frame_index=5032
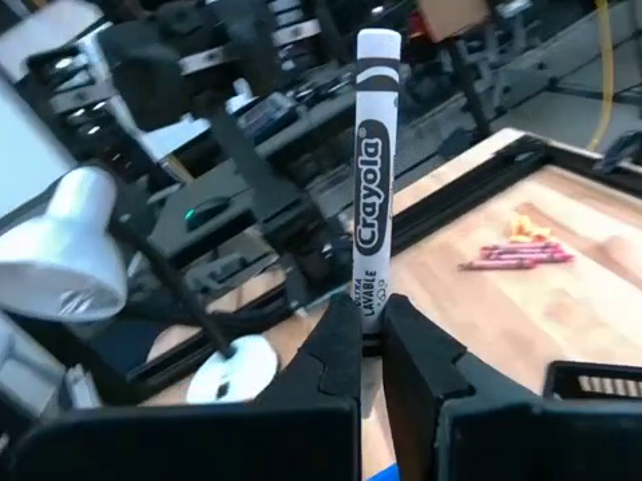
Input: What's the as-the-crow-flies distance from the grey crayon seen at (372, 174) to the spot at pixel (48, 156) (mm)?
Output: 3652mm.
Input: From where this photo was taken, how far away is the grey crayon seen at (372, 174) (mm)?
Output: 89mm.
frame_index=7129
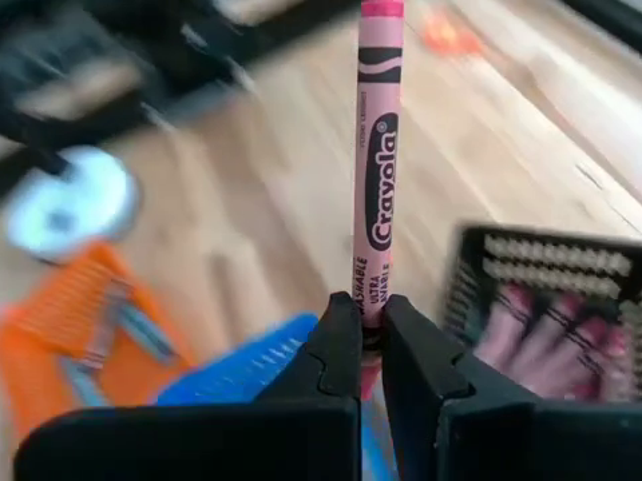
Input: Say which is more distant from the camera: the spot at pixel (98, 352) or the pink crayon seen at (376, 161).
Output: The spot at pixel (98, 352).
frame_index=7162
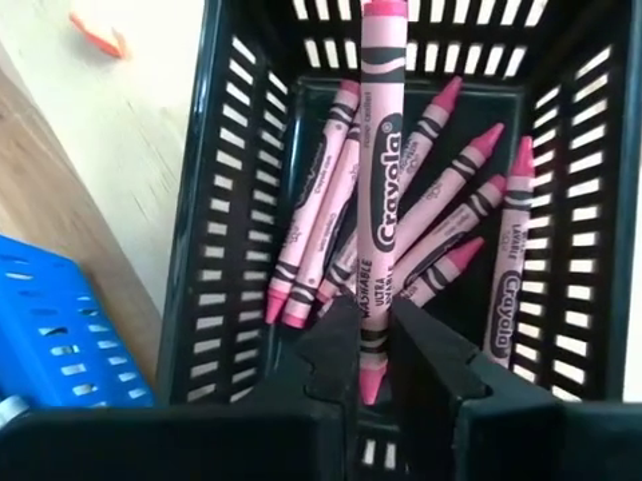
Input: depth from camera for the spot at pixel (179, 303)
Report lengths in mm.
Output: 117mm.
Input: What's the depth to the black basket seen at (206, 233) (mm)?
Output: 124mm.
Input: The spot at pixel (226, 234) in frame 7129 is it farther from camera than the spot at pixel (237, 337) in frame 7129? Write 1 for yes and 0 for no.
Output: 1
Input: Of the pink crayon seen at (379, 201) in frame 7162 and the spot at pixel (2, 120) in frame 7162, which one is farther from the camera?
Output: The spot at pixel (2, 120) in frame 7162.
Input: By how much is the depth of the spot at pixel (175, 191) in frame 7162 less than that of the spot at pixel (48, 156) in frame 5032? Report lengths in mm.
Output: 2949mm.
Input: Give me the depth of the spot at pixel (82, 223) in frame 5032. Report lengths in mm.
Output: 426mm.
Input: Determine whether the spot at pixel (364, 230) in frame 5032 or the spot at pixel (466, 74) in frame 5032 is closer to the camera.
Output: The spot at pixel (364, 230) in frame 5032.
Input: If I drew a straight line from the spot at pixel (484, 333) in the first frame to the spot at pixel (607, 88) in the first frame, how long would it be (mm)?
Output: 2725mm.
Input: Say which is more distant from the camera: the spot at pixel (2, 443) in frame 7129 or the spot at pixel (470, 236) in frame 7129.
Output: The spot at pixel (2, 443) in frame 7129.
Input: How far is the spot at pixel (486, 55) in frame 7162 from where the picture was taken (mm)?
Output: 141mm.
